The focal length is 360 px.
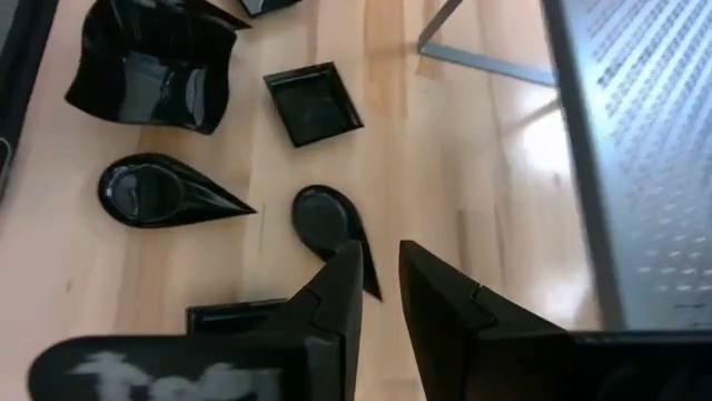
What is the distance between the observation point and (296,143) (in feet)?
0.899

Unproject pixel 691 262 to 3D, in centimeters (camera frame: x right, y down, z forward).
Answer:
(16.1, 3.0, 17.1)

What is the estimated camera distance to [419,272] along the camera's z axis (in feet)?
0.285

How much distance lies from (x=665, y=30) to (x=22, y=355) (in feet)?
1.377

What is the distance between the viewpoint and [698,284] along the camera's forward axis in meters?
0.169

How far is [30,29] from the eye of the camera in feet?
0.787

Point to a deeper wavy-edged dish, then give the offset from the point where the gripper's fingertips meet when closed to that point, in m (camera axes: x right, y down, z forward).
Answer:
(150,68), offset (-0.152, -0.109, 0.140)

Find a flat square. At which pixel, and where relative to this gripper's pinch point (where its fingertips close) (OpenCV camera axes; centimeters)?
(314,105), offset (-4.2, -9.3, 17.8)

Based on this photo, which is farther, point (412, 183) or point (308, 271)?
point (412, 183)

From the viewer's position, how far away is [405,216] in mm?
301

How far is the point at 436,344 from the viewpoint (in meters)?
0.078

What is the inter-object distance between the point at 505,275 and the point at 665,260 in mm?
160

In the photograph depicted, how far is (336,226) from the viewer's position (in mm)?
267

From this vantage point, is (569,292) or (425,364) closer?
(425,364)

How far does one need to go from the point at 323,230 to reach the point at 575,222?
0.267m

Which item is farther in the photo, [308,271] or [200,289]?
[308,271]

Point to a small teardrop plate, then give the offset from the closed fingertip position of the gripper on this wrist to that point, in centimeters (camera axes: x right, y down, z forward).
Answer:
(324, 218), offset (-3.3, -0.5, 15.8)

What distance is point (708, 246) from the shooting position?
0.587 feet

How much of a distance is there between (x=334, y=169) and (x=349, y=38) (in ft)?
0.427

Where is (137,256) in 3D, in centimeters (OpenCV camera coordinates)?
(-13.7, 3.6, 22.7)
